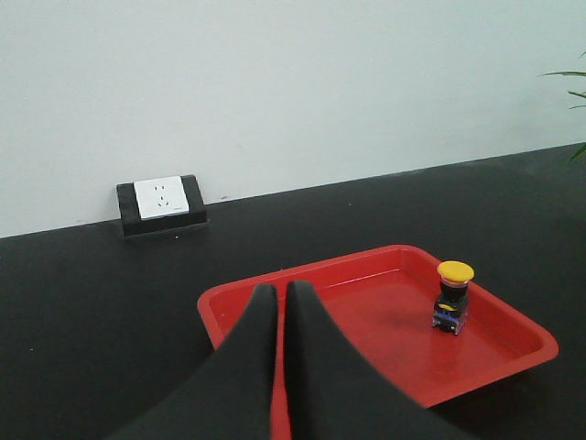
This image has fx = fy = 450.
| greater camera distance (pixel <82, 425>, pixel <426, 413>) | pixel <82, 425> |
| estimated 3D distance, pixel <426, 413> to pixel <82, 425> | 452 millimeters |
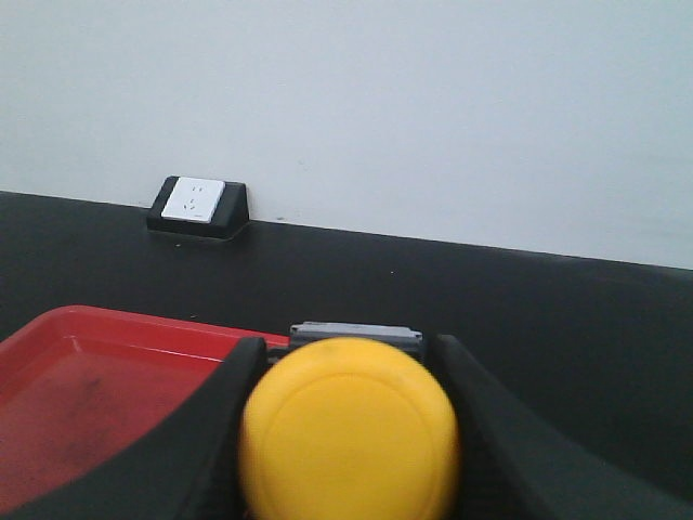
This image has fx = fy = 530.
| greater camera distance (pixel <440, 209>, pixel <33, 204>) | pixel <33, 204> |
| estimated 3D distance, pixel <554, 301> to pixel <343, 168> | 379 millimeters |
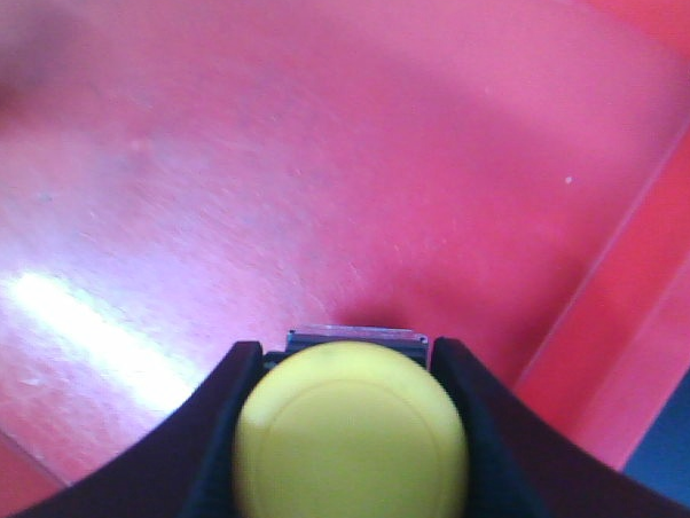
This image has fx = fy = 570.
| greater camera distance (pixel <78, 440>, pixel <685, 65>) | pixel <78, 440> |
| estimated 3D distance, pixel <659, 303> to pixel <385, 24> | 119 millimeters |
